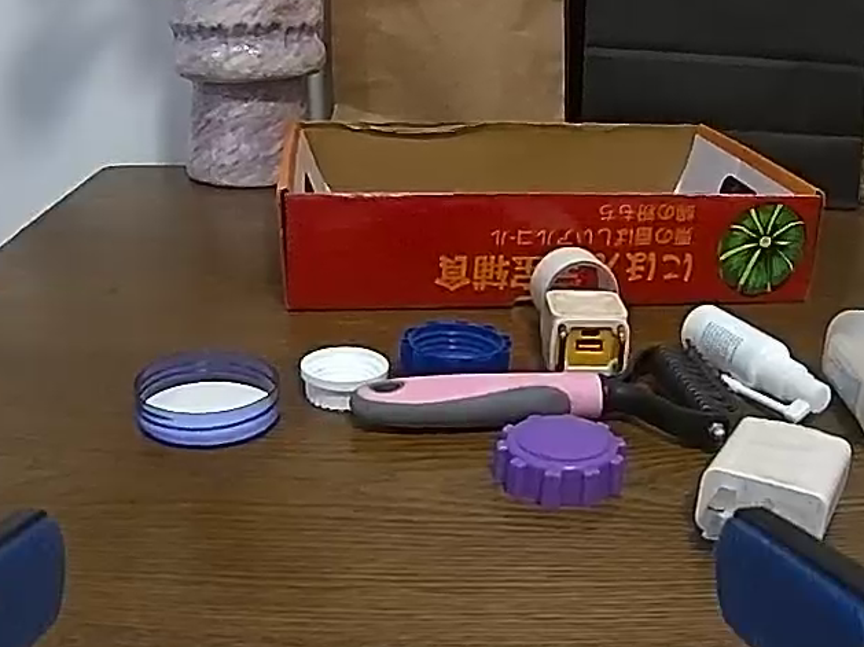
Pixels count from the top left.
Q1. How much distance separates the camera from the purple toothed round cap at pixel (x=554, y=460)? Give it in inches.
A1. Somewhere near 15.6 inches.

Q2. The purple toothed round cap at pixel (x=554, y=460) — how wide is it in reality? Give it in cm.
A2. Best guess: 5.3 centimeters.

